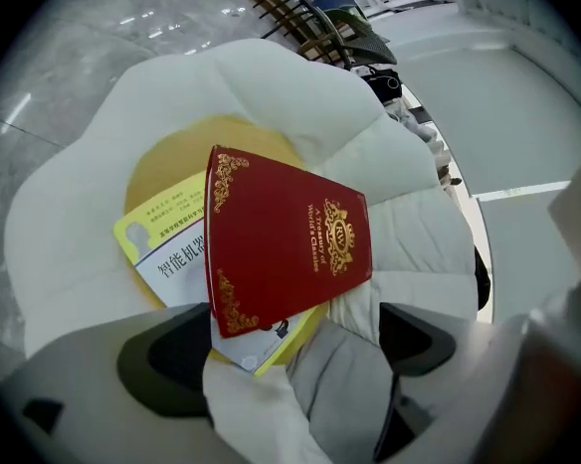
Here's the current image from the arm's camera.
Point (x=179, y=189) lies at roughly 14 centimetres from the camera.
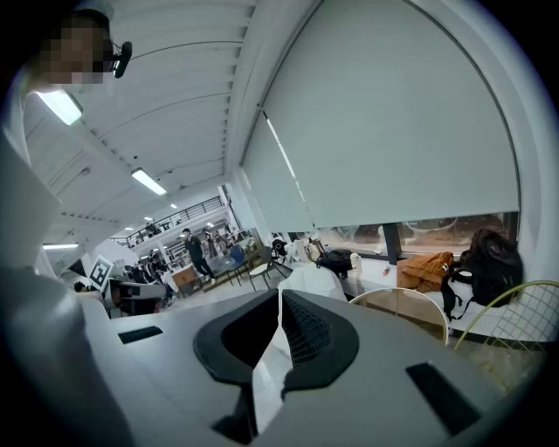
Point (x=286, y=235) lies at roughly 263 centimetres from the camera.
